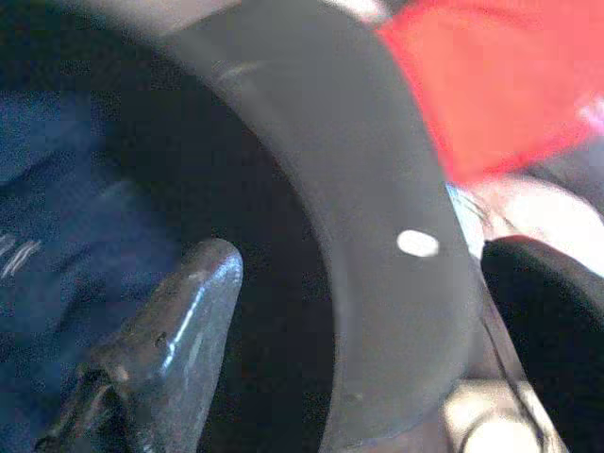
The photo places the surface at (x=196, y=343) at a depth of 70 millimeters.
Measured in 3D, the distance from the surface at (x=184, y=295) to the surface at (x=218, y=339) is 17 millimeters.
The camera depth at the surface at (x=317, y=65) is 341 millimeters.
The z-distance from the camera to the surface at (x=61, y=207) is 242 millimeters.
